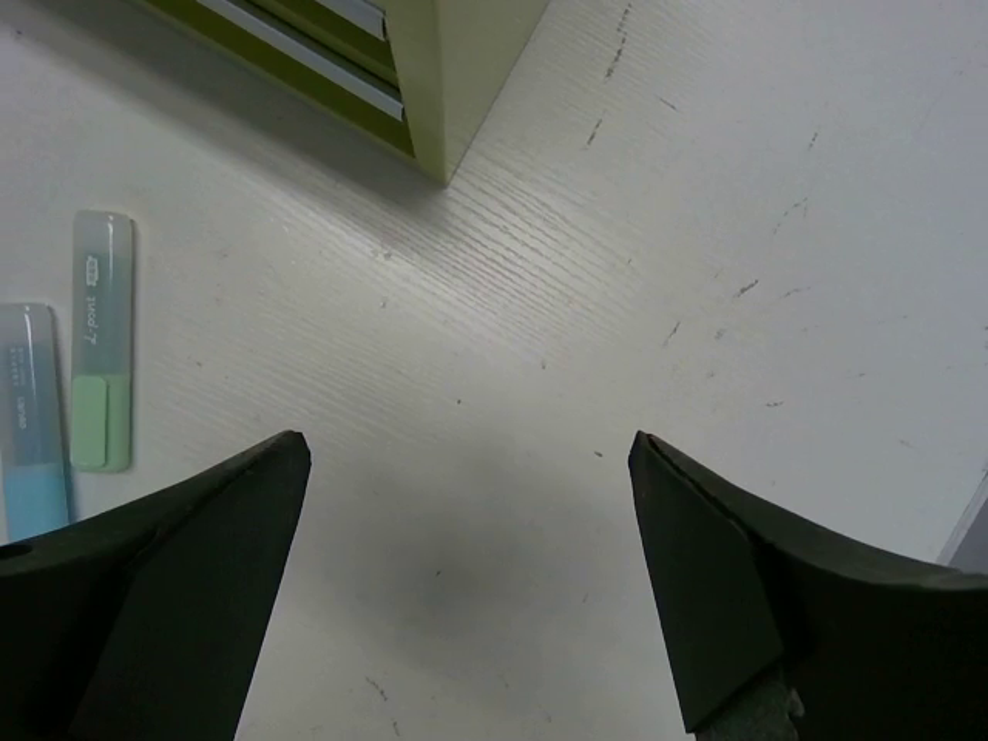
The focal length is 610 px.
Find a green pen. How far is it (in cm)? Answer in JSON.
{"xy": [101, 235], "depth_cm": 26.7}
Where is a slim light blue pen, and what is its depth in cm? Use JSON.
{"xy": [36, 493], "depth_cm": 27.2}
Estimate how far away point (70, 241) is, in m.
0.274
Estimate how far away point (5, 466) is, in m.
0.278
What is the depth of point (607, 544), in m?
0.303
